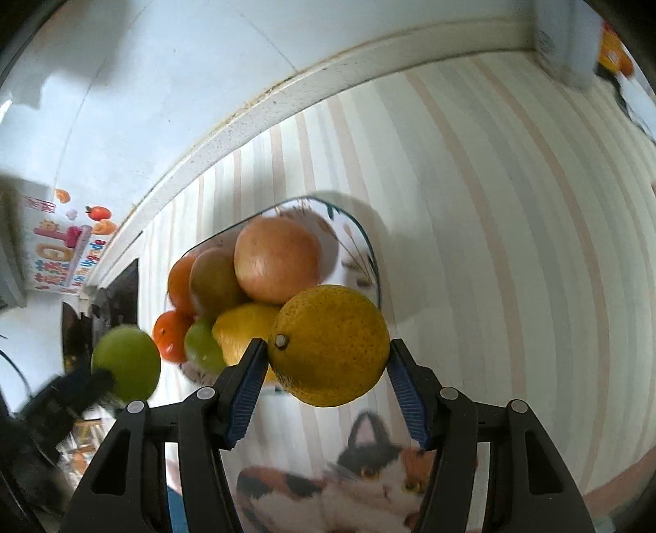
Q1. Camera distance of the yellow orange at (330, 345), in centimetres?
A1. 9.5

Q2. Camera distance of the surface at (481, 287), in centimetres?
A2. 15.7

Q3. Camera distance of the surface at (447, 155), in centimetres?
A3. 17.8

Q4. Camera distance of the surface at (185, 394), in centimetres?
A4. 29.4

